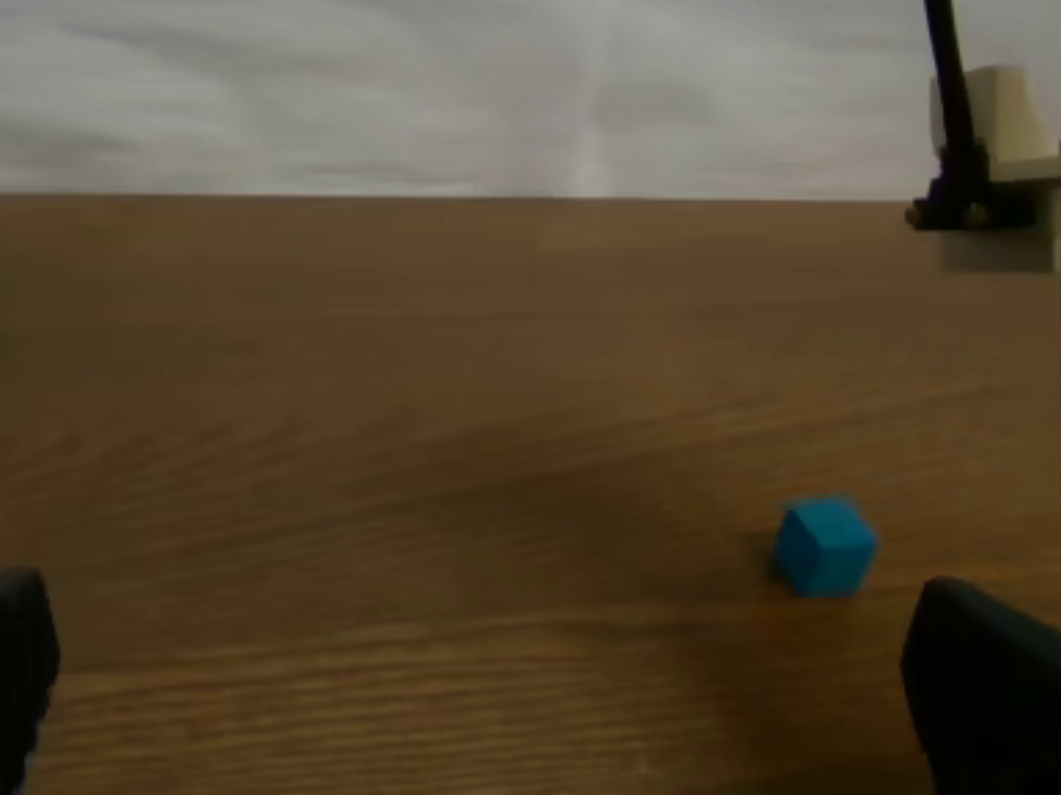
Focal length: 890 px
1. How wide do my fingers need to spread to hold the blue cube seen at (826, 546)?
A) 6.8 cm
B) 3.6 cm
B)
